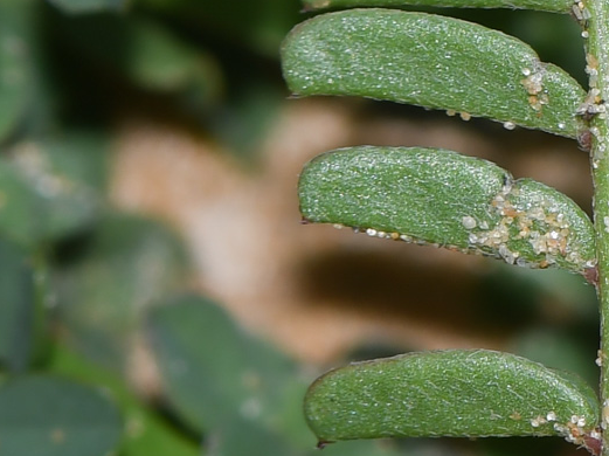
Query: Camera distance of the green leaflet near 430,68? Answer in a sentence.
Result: The z-distance from the camera to the green leaflet near 430,68 is 80 millimetres.
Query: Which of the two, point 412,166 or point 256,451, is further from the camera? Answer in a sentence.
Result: Looking at point 412,166 and point 256,451, the one further back is point 256,451.
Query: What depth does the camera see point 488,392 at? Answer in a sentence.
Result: Point 488,392 has a depth from the camera of 79 millimetres.
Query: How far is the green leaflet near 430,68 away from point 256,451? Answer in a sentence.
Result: distance from the green leaflet near 430,68 to point 256,451 is roughly 29 millimetres
